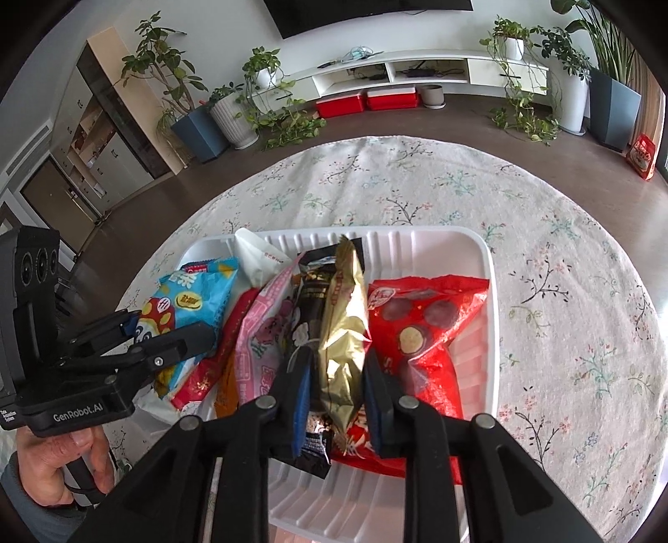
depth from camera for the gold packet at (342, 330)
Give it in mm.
105 millimetres
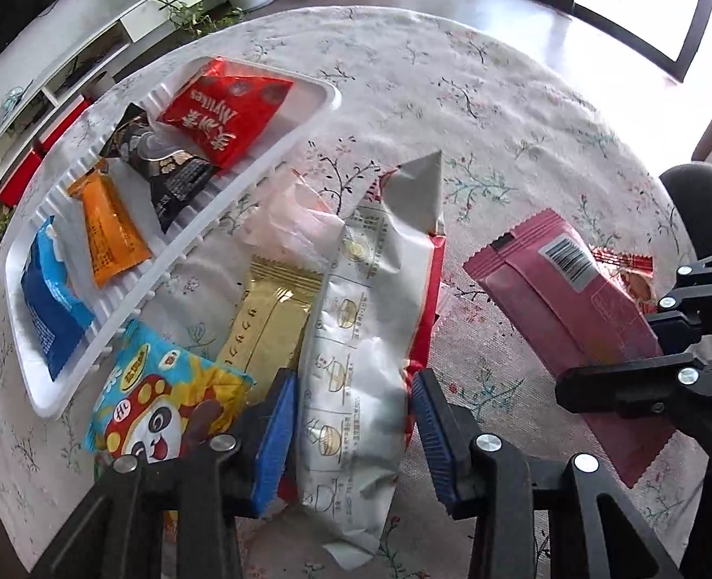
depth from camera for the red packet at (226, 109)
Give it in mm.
179 millimetres
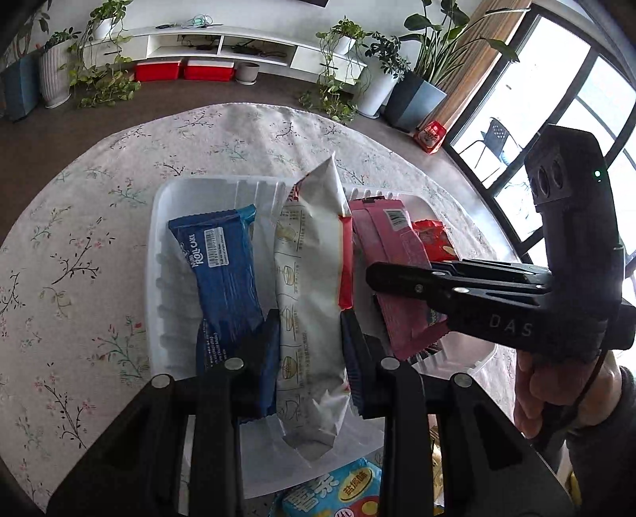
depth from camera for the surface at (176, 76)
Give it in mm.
1199 millimetres
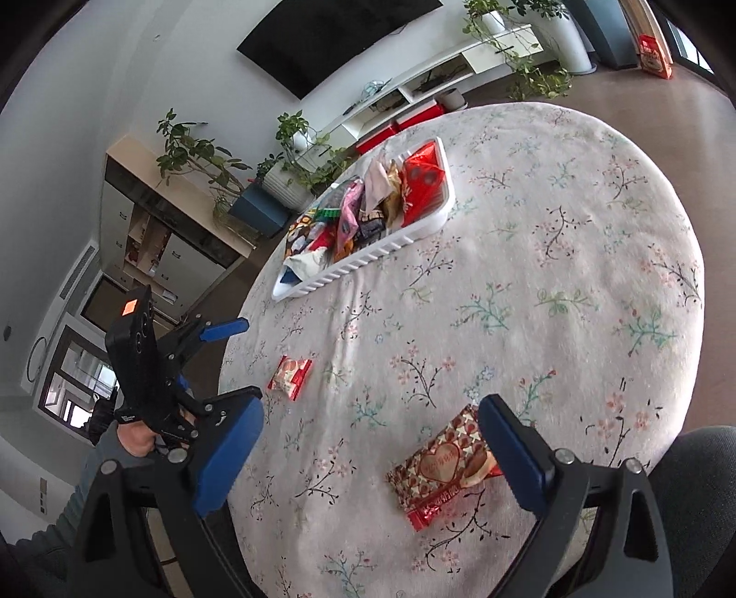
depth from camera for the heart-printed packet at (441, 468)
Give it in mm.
135 millimetres
